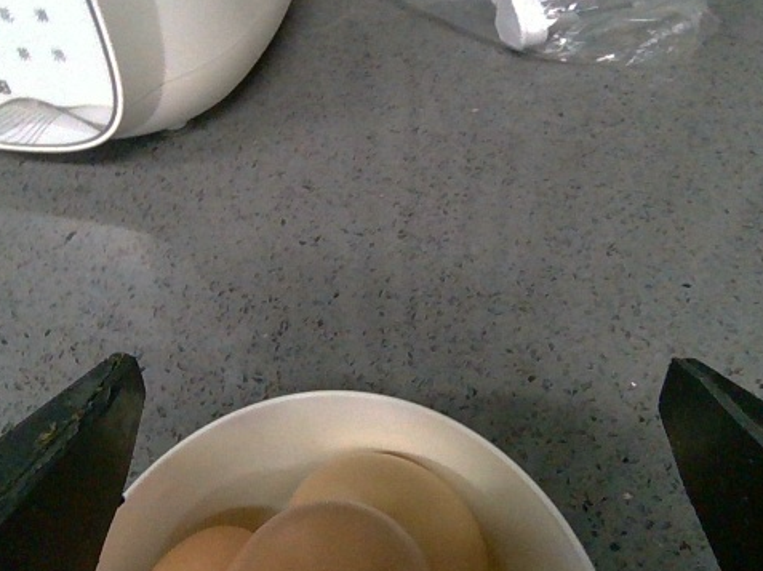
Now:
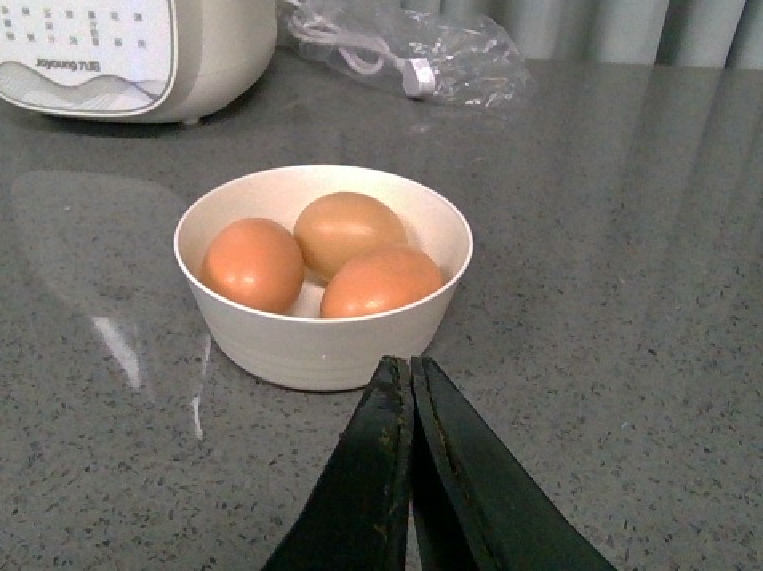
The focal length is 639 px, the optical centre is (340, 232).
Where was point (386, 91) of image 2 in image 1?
[473, 34]
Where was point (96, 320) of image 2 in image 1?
out of view
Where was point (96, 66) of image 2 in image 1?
[4, 86]
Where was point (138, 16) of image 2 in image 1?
[41, 14]
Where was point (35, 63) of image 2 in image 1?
out of view
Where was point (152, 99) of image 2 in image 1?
[99, 130]
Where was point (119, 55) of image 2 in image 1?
[31, 71]
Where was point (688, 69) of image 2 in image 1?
out of view
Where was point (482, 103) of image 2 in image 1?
[622, 59]
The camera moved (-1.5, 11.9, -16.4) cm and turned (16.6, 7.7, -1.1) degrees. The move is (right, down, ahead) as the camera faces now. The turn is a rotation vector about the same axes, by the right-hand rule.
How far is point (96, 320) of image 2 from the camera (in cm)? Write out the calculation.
Same point in image 1: out of view, so can't triangulate
Depth by eye ≈ 27.9 cm
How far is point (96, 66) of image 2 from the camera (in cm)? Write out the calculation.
Same point in image 1: (4, 86)
Lens distortion: small
Without the rotation = (4, 86) rotated by (-16.6, -7.7, 1.1) degrees = (-103, 262)
Disparity in x = -103 - 96 = -199 px
Pixels from centre = -103 - 340 = -443 px
Depth = (focal length * move right - pixels from centre * move ahead) / disparity = (639 * (-1.5) - (-443) * (-16.4)) / (-199) = (-958.5 - 7265.2) / (-199) = -8223.7 / (-199) = 41.3 cm
